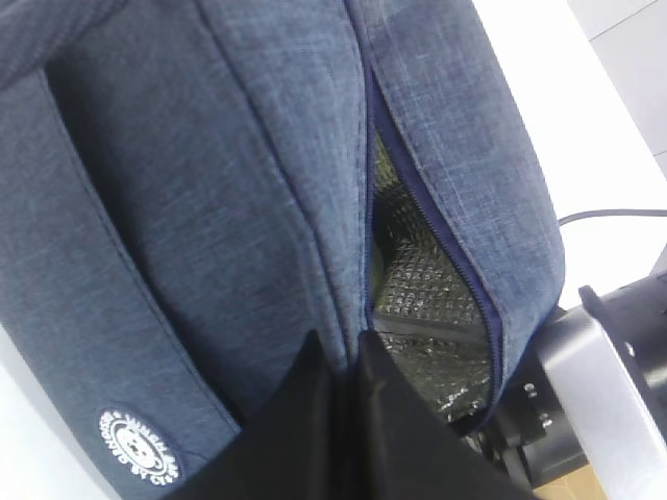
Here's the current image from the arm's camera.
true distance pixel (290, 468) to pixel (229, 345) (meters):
0.06
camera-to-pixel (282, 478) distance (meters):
0.06
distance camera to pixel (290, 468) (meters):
0.07
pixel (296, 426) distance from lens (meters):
0.08
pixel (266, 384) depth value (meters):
0.12
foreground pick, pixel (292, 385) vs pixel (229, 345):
pixel (292, 385)
